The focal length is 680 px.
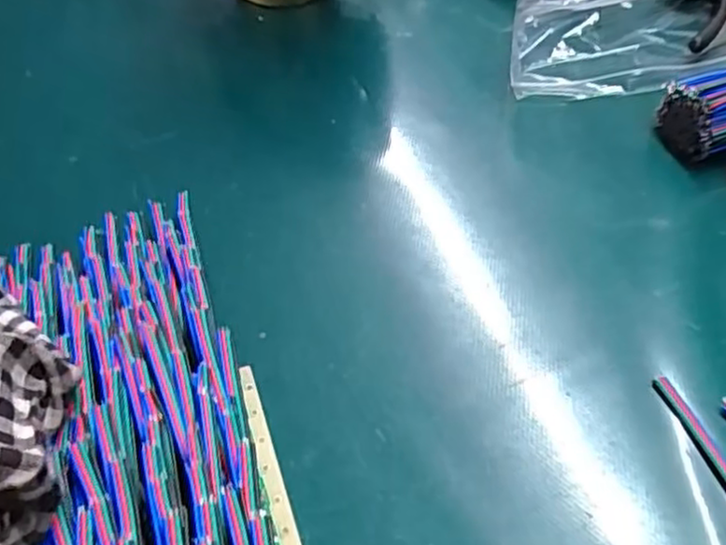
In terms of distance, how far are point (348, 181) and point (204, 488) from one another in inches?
7.06

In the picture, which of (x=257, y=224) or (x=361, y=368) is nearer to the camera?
(x=361, y=368)

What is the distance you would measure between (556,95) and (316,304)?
181 mm

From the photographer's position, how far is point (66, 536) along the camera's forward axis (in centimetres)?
21.8

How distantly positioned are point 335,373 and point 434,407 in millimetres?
43

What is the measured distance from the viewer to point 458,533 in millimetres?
234

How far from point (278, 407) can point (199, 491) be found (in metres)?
0.058

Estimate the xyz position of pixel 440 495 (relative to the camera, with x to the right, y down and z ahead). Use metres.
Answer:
(0.028, 0.080, 0.242)

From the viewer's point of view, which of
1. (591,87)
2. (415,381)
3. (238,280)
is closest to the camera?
(415,381)

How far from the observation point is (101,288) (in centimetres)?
29.2

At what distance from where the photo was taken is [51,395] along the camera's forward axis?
23.4 centimetres

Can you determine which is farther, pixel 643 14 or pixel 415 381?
pixel 643 14

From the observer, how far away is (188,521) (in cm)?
21.2

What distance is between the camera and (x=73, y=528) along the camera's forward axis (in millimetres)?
218

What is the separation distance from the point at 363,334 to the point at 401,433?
48 mm

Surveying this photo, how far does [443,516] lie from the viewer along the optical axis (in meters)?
0.238

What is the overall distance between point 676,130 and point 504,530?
0.220m

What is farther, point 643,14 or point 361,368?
point 643,14

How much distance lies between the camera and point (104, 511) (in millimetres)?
219

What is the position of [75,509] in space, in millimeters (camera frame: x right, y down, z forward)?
(-88, 74, 221)

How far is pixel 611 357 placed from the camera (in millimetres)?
268

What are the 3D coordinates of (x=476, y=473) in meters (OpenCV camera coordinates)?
(0.042, 0.073, 0.246)

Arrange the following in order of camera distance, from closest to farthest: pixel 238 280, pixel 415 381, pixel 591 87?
pixel 415 381 → pixel 238 280 → pixel 591 87
